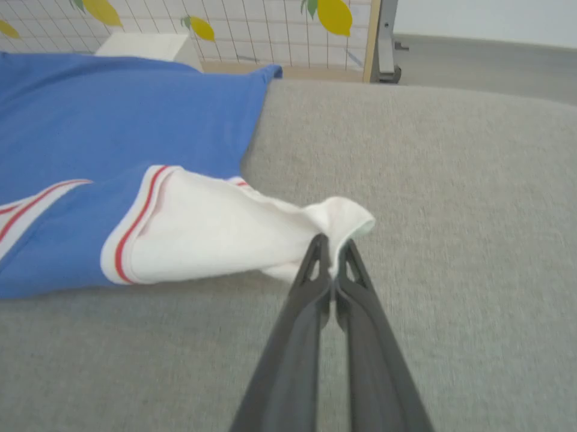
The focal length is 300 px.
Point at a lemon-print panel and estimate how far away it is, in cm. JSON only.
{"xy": [238, 24], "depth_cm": 72.0}
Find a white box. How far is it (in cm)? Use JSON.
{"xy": [142, 44], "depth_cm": 73.2}
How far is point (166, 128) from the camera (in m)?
0.260
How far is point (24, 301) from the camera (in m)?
0.184
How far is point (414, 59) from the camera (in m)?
0.936
